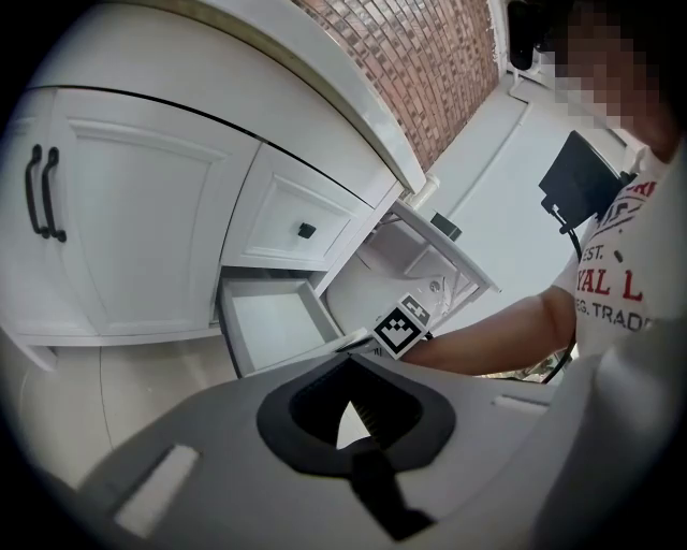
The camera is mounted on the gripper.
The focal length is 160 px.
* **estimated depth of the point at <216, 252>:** 231 mm
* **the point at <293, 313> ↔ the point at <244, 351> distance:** 190 mm
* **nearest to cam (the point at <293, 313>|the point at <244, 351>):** The point at <244, 351>
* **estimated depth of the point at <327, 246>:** 394 mm
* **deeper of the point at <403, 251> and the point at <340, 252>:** The point at <403, 251>
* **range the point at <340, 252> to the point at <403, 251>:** 935 mm
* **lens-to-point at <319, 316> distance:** 451 mm
